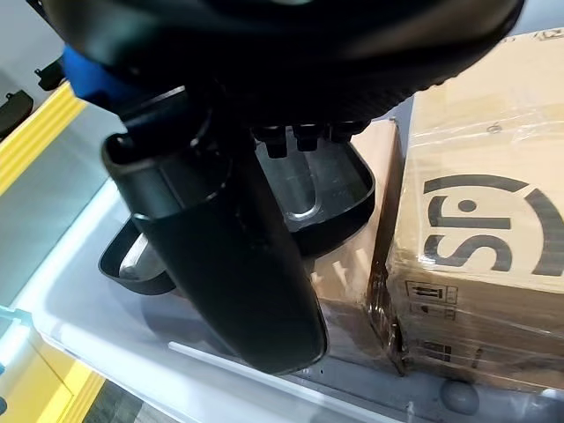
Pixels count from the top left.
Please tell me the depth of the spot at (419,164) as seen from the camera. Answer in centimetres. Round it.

19 cm

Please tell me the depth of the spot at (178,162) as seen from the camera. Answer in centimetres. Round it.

5 cm

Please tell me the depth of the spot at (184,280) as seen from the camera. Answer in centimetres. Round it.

6 cm

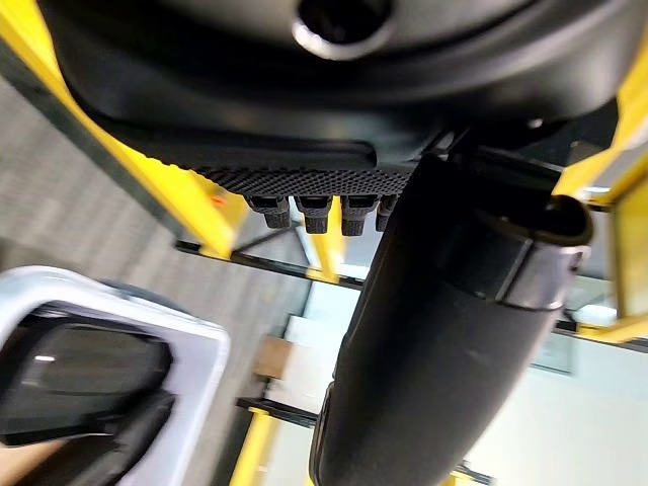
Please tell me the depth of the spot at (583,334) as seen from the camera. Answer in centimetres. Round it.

79 cm

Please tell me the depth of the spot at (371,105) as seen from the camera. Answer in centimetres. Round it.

5 cm

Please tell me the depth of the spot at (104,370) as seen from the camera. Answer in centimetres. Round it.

39 cm

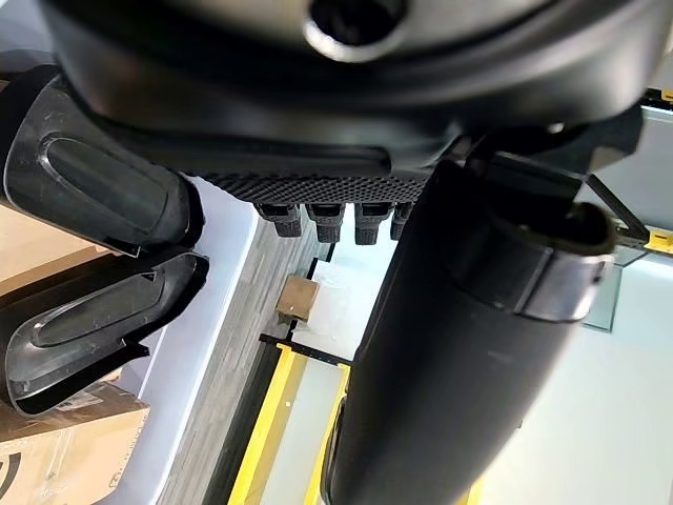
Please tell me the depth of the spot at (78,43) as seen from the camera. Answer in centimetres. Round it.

4 cm

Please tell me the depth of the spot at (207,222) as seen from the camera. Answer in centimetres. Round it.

54 cm

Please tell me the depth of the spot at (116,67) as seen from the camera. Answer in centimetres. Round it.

5 cm

